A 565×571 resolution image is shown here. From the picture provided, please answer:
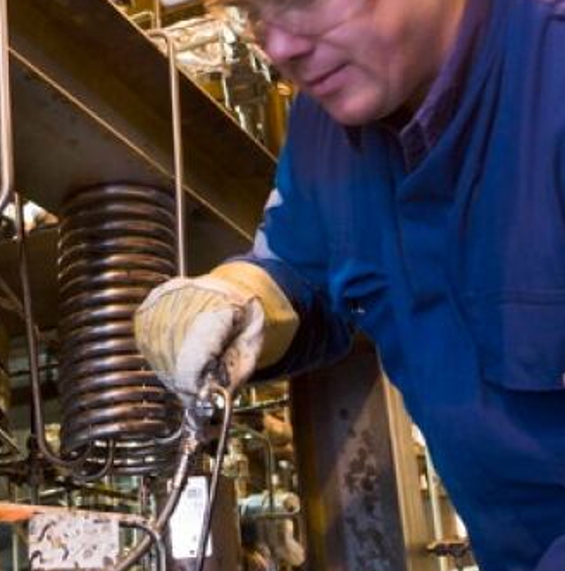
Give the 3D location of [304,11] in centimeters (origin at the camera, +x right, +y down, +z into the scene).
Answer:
(2, -23, 96)

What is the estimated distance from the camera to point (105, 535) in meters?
1.01

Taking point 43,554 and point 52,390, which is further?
point 52,390

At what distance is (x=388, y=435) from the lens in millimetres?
1971

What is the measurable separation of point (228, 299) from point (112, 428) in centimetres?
27

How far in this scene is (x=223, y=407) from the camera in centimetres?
109

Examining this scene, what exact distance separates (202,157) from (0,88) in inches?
27.3

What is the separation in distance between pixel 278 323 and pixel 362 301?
103mm

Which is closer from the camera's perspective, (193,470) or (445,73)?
(445,73)

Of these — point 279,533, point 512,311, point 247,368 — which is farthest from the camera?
point 279,533

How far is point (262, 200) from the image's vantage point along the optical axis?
5.90 ft

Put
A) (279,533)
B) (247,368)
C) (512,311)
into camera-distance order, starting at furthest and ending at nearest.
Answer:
(279,533) > (247,368) > (512,311)

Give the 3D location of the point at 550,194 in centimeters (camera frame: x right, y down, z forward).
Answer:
(22, -7, 95)

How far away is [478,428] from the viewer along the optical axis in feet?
3.32

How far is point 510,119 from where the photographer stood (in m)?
0.98

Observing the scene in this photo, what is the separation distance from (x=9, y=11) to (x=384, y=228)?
0.45 metres

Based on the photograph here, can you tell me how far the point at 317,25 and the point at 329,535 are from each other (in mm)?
1185

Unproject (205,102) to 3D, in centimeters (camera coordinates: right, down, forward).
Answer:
(-10, -24, 152)

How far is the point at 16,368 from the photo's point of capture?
2.37 metres

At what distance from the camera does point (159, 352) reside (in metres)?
1.15

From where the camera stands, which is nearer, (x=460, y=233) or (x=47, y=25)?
(x=460, y=233)

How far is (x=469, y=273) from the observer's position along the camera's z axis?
1.00 metres

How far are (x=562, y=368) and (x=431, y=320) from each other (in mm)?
150
